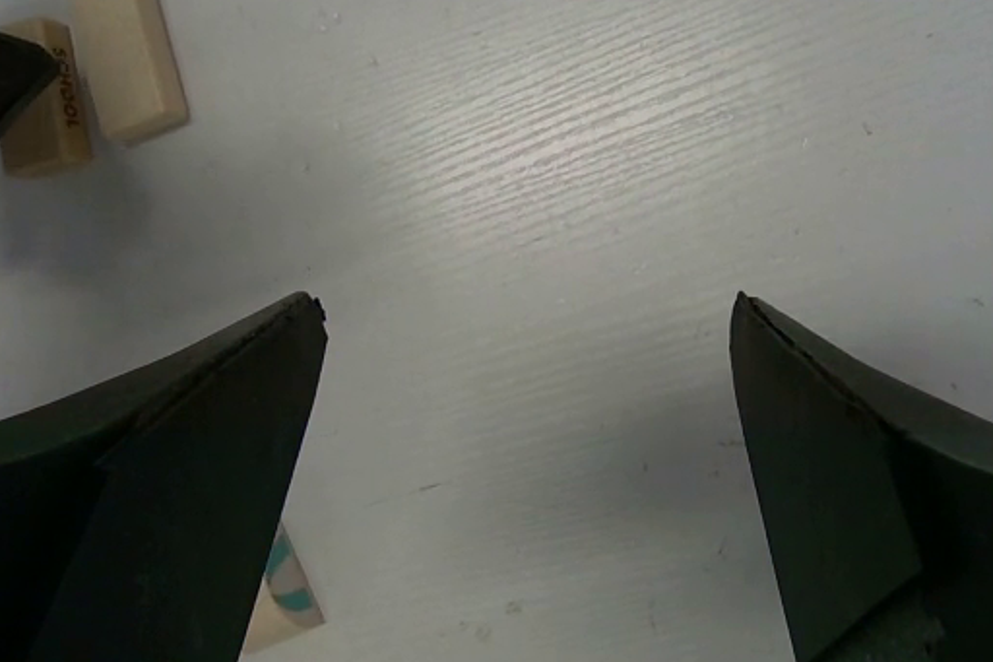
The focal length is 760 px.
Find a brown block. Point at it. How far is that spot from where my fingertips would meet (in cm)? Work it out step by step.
Where the fingertips would meet: pixel (524, 315), depth ~ 14.9 cm
Brown block: pixel (119, 20), depth ~ 28.9 cm
Forward = object depth - fingertip depth = 28.9 - 14.9 = 14.0 cm
Right of the fingertips ~ -16.2 cm
Down from the fingertips ~ -9.7 cm
Distance = sqrt(forward**2 + right**2 + down**2) = sqrt(14.0**2 + (-16.2)**2 + (-9.7)**2) = 23.5 cm
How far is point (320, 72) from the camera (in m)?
0.288
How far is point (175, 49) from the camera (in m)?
0.300
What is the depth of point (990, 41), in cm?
24.4
